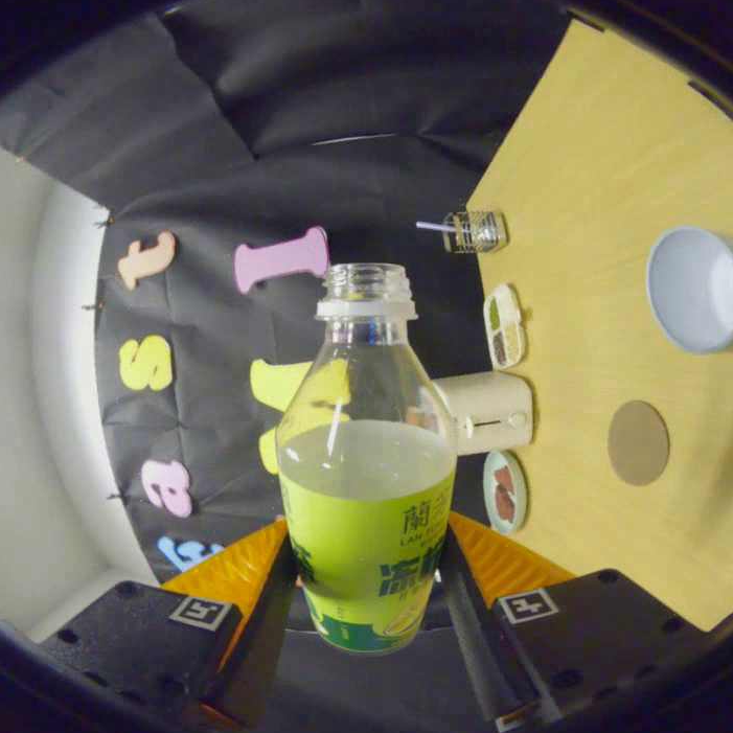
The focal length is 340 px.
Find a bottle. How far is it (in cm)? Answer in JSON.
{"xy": [365, 432], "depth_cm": 9.3}
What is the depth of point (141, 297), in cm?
87.2
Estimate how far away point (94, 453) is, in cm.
103.3
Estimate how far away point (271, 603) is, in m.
0.080
